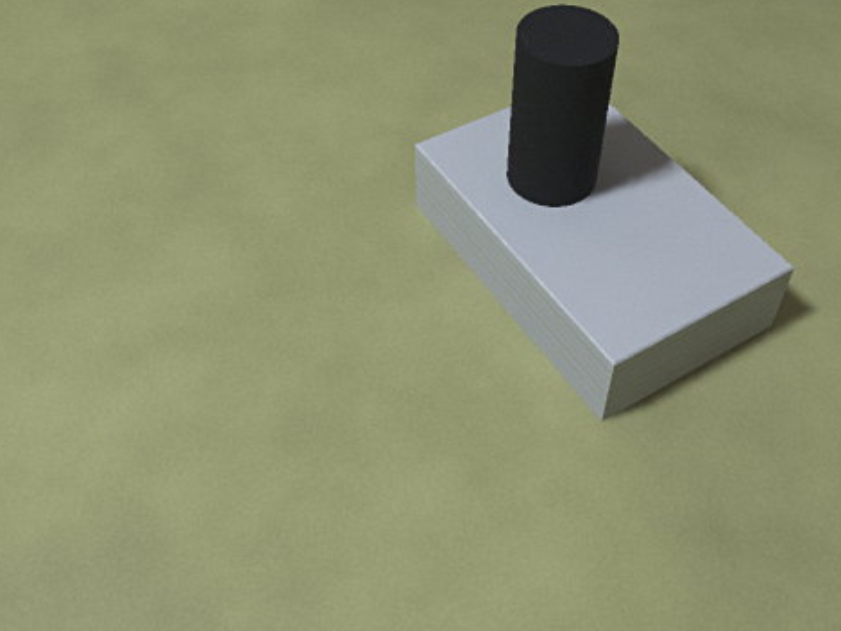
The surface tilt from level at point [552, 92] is 90 deg.
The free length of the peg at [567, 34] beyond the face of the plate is 4.4 cm.
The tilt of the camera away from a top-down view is 39 deg.
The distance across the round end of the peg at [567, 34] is 2.4 cm.
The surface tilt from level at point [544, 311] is 90 deg.
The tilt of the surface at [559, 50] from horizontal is 0 deg.
